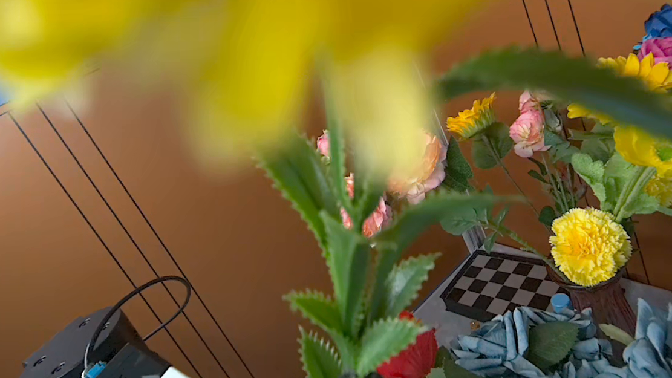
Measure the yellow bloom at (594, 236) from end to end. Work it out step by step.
Actual size ≈ 7.1 cm
Edges: (561, 270), (613, 218)
Apparent size = √((613 - 561)² + (270 - 218)²) = 74 px
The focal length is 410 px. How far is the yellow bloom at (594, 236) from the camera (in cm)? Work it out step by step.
Depth = focal length × actual size / apparent size = 410 × 7.1 / 74 = 39.3 cm
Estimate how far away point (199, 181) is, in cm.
76.4
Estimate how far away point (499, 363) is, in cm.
31.0
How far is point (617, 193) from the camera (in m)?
0.416
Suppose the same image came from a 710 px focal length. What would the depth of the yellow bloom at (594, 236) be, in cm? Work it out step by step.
Depth = focal length × actual size / apparent size = 710 × 7.1 / 74 = 68.1 cm
